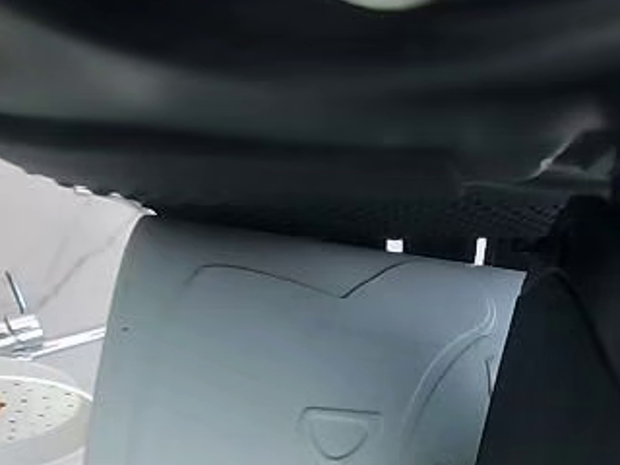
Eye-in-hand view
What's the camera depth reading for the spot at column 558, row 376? 2.4 inches
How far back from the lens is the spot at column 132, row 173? 2.7 inches
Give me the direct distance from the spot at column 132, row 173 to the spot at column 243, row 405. 1.4 inches
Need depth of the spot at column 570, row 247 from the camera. 2.4 inches
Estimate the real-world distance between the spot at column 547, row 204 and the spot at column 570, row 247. 0.5 inches
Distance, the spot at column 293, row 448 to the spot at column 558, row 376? 1.6 inches
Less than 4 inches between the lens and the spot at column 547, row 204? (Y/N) Y
